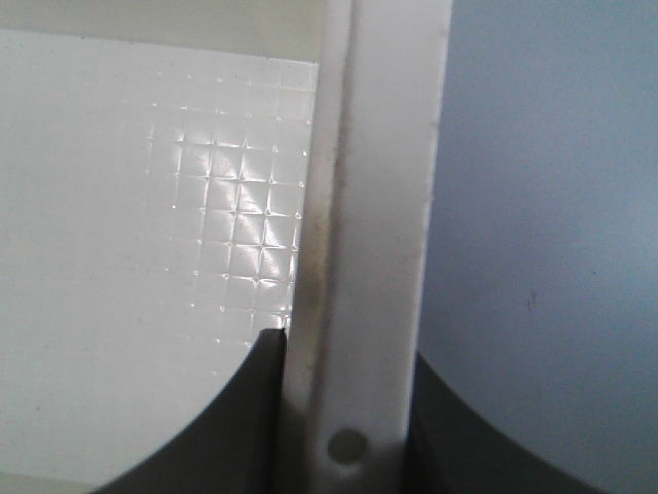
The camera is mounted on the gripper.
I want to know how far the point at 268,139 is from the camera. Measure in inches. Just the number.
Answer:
12.2
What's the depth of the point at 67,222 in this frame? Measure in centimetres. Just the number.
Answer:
29.4
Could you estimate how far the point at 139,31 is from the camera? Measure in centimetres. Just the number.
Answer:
30.7
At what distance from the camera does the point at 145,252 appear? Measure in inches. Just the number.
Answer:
11.5
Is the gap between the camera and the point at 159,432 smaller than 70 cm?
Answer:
yes
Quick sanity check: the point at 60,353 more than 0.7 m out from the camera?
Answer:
no
